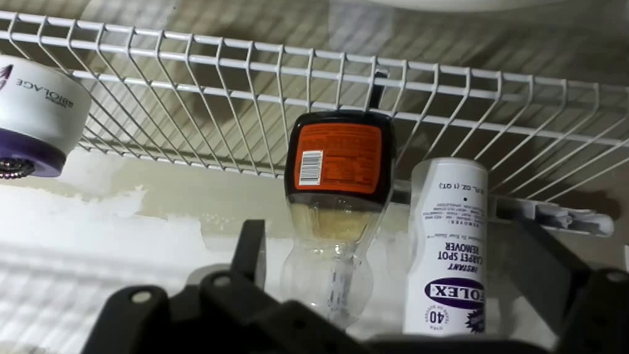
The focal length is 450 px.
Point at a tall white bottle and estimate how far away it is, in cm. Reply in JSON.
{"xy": [449, 245], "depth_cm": 43.8}
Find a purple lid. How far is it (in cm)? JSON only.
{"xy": [5, 145], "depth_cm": 38.3}
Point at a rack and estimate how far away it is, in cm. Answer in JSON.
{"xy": [166, 34], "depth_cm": 37.8}
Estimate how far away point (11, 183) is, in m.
0.676
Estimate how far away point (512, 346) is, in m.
0.094
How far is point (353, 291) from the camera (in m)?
0.403
